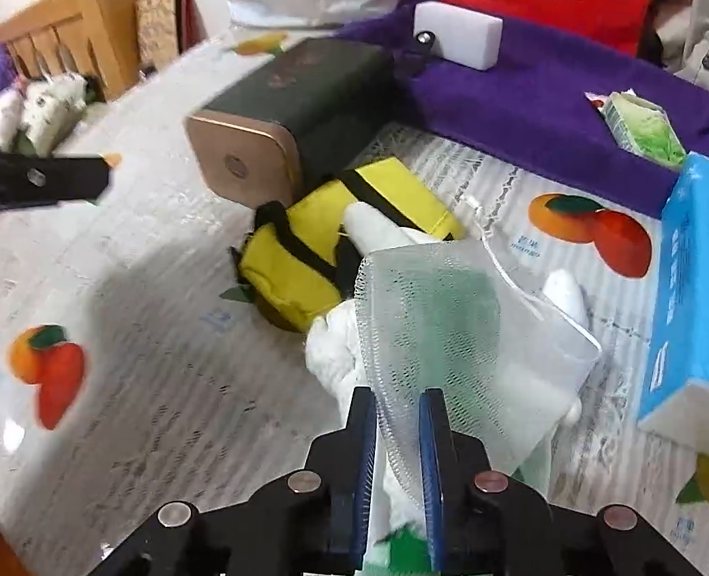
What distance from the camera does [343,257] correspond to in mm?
193

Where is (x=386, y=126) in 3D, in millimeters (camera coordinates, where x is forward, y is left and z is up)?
(296, -22, 120)

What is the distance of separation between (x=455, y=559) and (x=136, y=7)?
1.046 m

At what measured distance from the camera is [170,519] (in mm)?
64

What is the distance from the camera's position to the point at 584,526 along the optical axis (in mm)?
61

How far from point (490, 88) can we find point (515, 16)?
133 millimetres

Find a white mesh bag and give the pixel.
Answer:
(444, 321)

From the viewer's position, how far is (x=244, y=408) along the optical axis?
0.181 m

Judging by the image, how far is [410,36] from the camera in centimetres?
37.2

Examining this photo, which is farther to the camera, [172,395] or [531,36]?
[531,36]

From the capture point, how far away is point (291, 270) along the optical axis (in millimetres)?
193

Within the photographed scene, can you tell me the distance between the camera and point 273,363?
0.632ft

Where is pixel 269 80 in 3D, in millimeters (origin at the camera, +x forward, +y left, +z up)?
(230, 54, 125)

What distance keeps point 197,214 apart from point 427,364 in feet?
0.627

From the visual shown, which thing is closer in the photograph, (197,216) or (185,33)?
(197,216)

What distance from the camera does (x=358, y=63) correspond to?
0.236 metres

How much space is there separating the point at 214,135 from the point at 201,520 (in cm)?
20.4

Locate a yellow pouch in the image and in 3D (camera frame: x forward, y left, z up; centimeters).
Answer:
(315, 253), at (20.5, 1.9, 1.7)

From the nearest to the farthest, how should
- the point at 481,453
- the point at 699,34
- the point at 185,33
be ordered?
the point at 481,453 → the point at 699,34 → the point at 185,33
